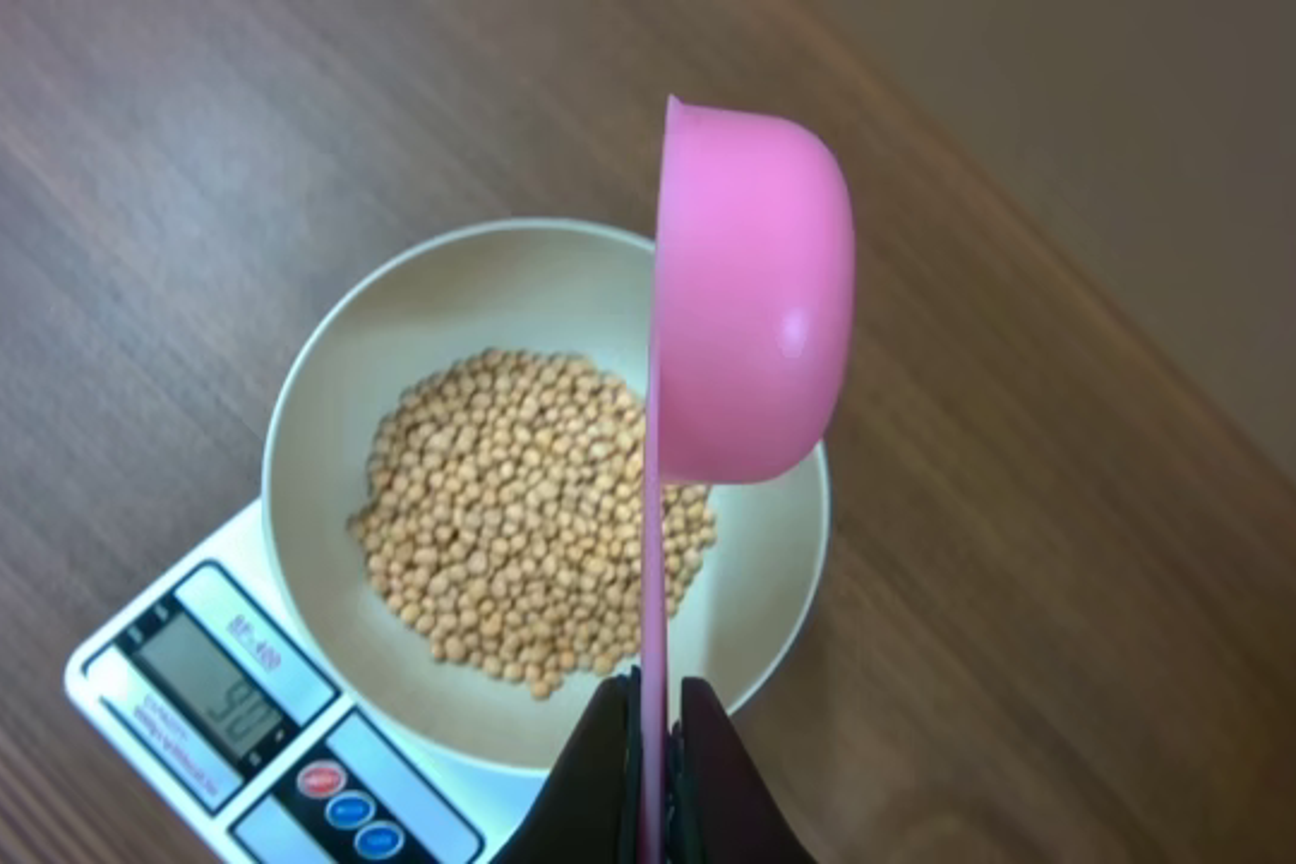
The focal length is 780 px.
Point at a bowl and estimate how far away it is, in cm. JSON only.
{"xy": [517, 284], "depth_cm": 27.0}
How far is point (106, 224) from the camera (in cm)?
31.6
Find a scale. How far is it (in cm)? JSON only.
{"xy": [294, 778], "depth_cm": 26.3}
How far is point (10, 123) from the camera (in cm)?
31.8
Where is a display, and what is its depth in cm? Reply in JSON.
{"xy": [181, 656], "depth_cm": 26.4}
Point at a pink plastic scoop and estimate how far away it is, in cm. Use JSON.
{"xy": [752, 236], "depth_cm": 11.4}
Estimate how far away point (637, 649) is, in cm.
27.7
